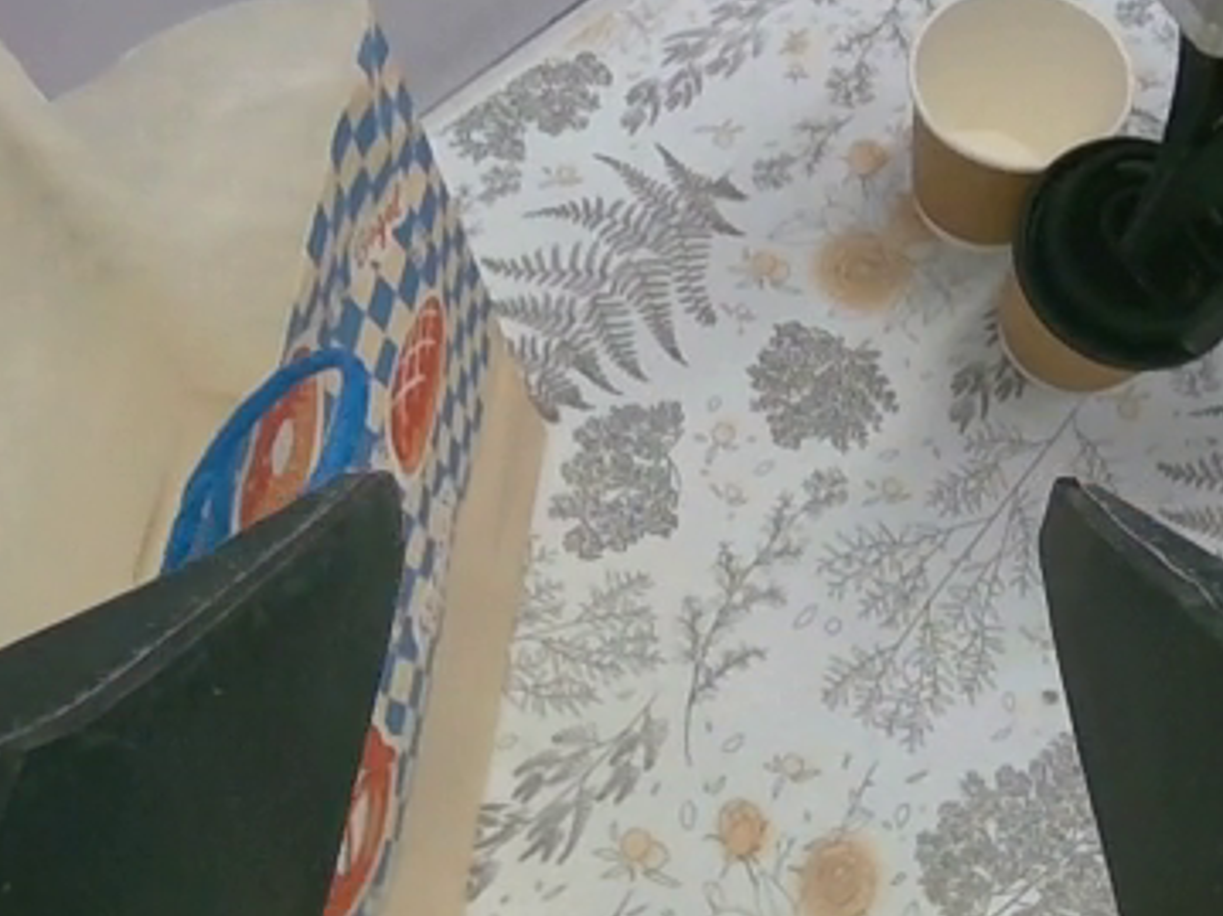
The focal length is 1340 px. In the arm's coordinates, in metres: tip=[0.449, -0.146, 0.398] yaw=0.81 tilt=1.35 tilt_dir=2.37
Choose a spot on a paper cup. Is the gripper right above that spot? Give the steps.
Paper cup: at (1020, 73)
Going straight down, the gripper lands at: (708, 869)
Gap right in the picture ≈ 0.120 m
Gap up in the picture ≈ 0.290 m
Picture right, in the arm's axes = (cos(yaw), sin(yaw)) = (cos(0.81), sin(0.81)) = (0.689, 0.724)
Picture up, in the arm's axes = (-sin(yaw), cos(yaw)) = (-0.724, 0.689)
Move = gap right × picture right + gap up × picture up = 0.120 × (0.689, 0.724) + 0.290 × (-0.724, 0.689) = (-0.127, 0.287) m
Goal = tip + move = (0.449, -0.146) + (-0.127, 0.287) = (0.322, 0.141) m
Length of the move = √((-0.127)² + 0.287²) = 0.314 m
Lined up (within 0.02 m)? 0.314 ≥ 0.02, so no
